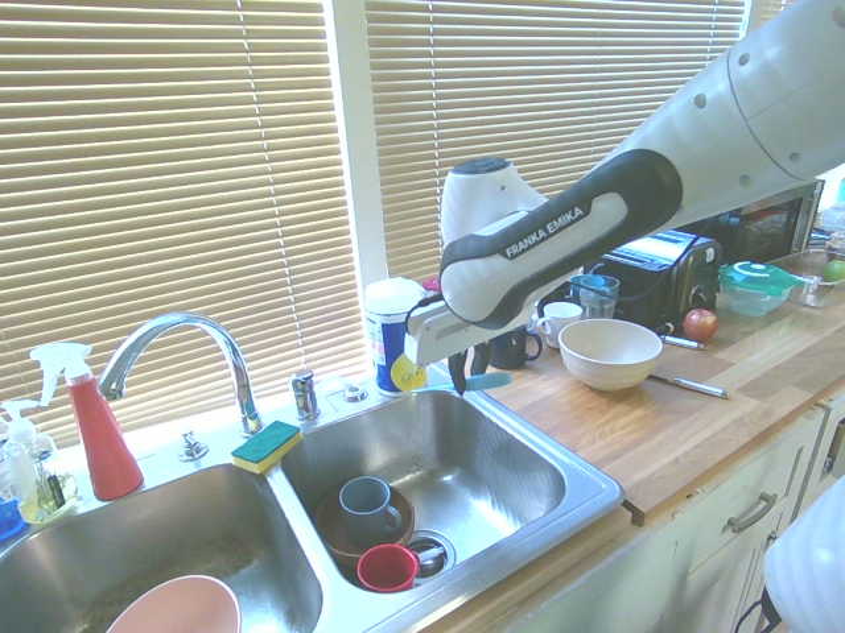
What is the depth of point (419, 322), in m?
0.66
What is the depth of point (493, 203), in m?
0.58
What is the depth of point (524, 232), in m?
0.46
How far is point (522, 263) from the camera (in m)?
0.47
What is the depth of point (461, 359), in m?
0.74
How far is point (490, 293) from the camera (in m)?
0.50
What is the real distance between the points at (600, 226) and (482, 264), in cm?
11.7
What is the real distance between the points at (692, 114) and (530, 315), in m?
0.40
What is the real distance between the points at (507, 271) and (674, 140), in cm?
16.9
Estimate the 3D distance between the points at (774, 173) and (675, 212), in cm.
6.9
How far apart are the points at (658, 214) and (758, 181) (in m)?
0.07
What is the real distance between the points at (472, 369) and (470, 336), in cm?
9.1
